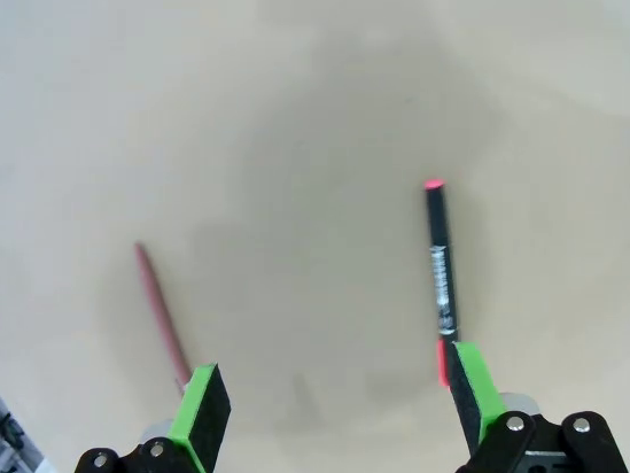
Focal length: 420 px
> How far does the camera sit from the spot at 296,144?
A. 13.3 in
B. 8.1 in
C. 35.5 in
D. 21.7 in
B
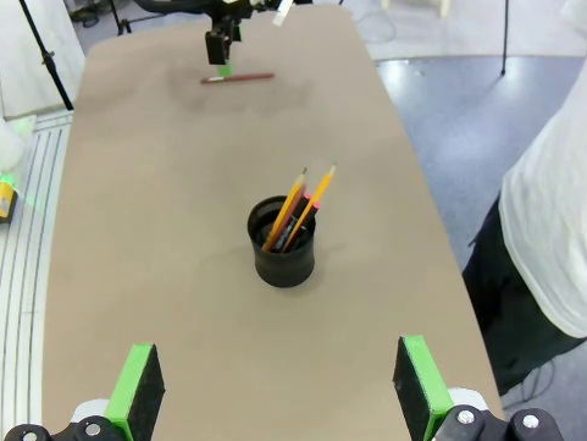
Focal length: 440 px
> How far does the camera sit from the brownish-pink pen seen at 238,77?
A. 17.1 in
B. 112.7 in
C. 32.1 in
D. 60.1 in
C
